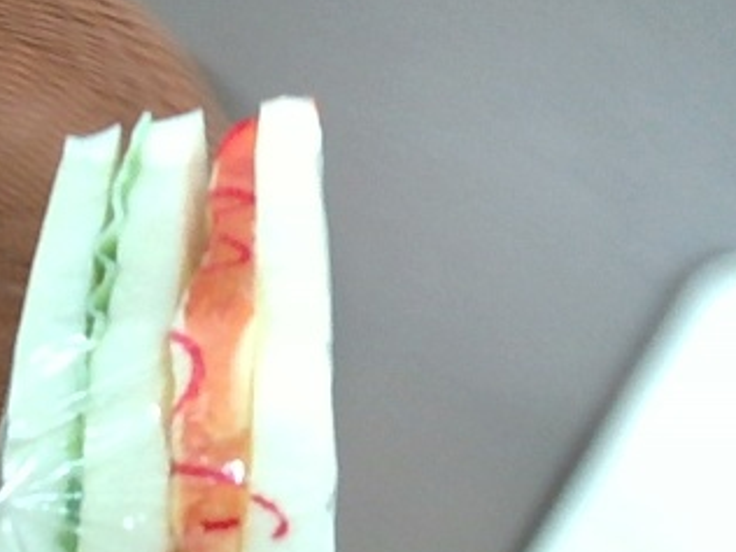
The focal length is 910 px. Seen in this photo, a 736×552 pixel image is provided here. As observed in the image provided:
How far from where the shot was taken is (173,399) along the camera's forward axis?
0.392 ft

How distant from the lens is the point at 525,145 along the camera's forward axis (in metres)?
0.43

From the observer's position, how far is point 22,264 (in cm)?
41.9

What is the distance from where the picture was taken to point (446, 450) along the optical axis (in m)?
0.45

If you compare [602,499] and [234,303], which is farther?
[602,499]

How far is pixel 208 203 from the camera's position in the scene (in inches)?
5.55

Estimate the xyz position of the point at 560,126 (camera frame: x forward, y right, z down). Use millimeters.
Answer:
(434, 88, -68)

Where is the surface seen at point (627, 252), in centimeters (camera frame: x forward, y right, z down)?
(44.2, 12.1, -1.0)

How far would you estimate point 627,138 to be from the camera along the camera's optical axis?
436 mm

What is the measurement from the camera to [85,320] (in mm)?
128

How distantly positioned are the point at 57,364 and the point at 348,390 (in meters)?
0.33

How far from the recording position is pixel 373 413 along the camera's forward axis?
447 millimetres

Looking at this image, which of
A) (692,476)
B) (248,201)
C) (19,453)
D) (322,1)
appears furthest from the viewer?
(692,476)

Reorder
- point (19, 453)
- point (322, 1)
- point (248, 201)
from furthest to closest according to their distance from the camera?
point (322, 1), point (248, 201), point (19, 453)

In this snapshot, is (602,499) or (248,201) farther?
(602,499)

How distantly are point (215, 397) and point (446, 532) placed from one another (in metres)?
0.36

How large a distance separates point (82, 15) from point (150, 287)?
287 mm

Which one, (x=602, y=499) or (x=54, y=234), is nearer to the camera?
(x=54, y=234)

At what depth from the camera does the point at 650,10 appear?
1.410 ft

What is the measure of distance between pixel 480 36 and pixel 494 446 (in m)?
0.20

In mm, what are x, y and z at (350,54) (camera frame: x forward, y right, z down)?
(427, -9, -102)

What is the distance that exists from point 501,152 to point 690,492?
0.624ft
